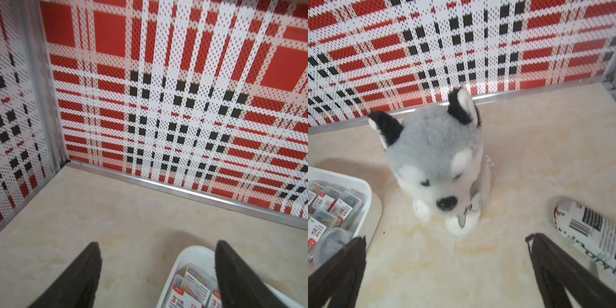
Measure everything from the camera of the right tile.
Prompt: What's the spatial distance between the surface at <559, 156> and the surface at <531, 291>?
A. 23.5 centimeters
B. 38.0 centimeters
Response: A

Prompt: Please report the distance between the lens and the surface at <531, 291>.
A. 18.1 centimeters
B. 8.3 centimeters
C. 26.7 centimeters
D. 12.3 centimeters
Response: C

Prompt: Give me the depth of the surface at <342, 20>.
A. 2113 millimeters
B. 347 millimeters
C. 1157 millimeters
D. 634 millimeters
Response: B

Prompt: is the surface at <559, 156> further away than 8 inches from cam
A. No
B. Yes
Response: B

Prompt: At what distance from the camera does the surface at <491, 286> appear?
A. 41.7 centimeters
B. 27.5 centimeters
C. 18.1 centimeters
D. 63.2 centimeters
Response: B

